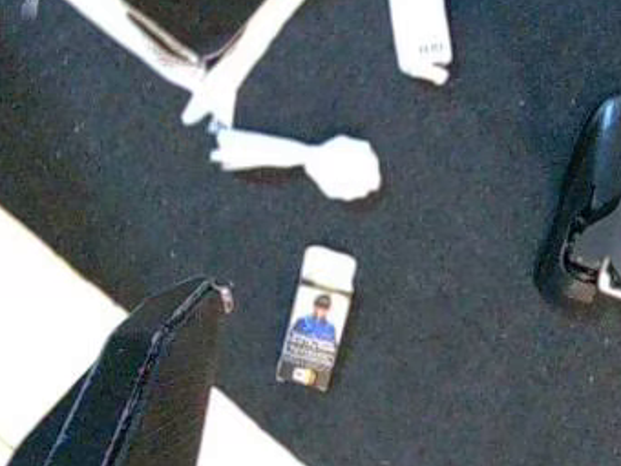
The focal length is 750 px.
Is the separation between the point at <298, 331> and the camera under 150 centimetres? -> Yes.
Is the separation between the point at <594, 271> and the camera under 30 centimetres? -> No.
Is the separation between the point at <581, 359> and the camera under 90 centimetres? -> Yes.
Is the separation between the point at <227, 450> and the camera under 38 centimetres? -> No.
